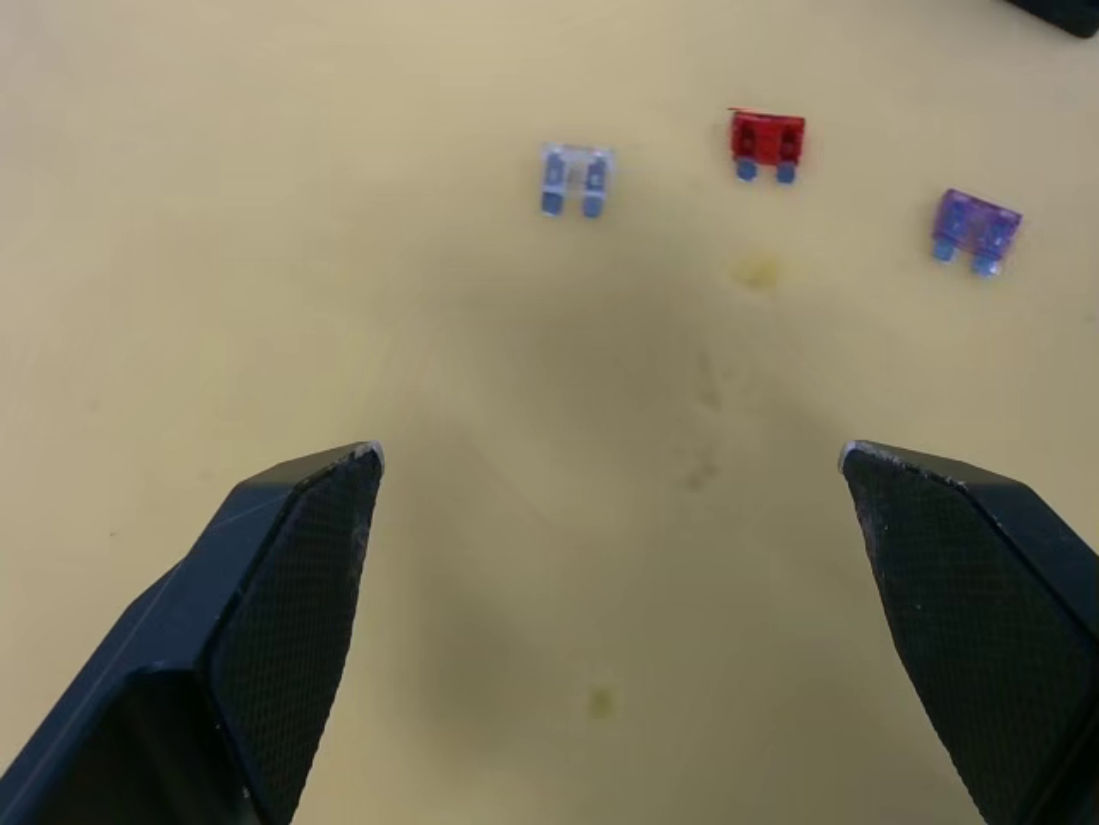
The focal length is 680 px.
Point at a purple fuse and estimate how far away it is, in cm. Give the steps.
Position in the image: (977, 229)
Opposite edges: (934, 220), (1008, 248)
Size in pixels = sqrt((1008 - 934)^2 + (248 - 220)^2) = 79 px
Real size ≈ 1.8 cm
Depth = focal length * real size / size in pixels = 680 * 1.8 / 79 = 15.5 cm
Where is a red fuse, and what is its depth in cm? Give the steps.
Position in the image: (768, 141)
Opposite edges: (730, 143), (803, 151)
Size in pixels = sqrt((803 - 730)^2 + (151 - 143)^2) = 73 px
Real size ≈ 1.8 cm
Depth = focal length * real size / size in pixels = 680 * 1.8 / 73 = 16.8 cm
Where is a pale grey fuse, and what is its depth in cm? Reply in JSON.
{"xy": [576, 177], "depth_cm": 16.6}
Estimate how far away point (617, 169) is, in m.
0.170
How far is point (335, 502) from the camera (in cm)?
8.4
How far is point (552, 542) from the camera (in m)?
0.128
